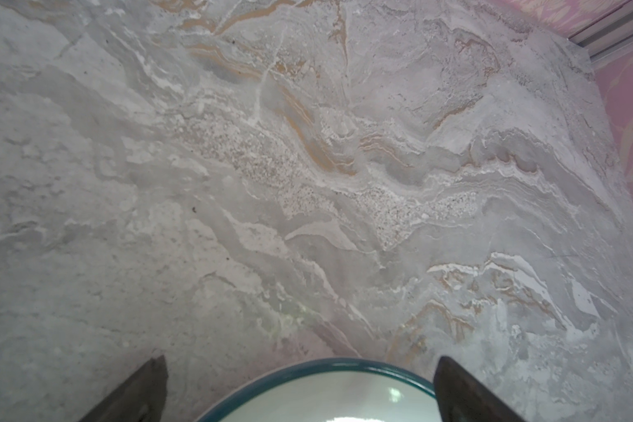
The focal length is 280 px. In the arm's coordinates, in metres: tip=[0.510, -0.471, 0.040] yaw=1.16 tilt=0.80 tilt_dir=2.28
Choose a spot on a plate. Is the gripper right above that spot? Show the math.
Plate: at (334, 411)
Spot straight below the gripper: (273, 359)
Gap right in the picture: about 0.022 m
Gap up in the picture: about -0.019 m
Picture right, in the arm's axes = (cos(yaw), sin(yaw)) = (cos(1.16), sin(1.16)) = (0.399, 0.917)
Picture up, in the arm's axes = (-sin(yaw), cos(yaw)) = (-0.917, 0.399)
Move = gap right * picture right + gap up * picture up = 0.022 * (0.399, 0.917) + (-0.019) * (-0.917, 0.399) = (0.026, 0.013) m
Target = tip + move = (0.510, -0.471) + (0.026, 0.013) = (0.536, -0.458) m
Distance to move = sqrt(0.026^2 + 0.013^2) = 0.029 m
Lined up (within 0.02 m)? 0.029 >= 0.02, so no
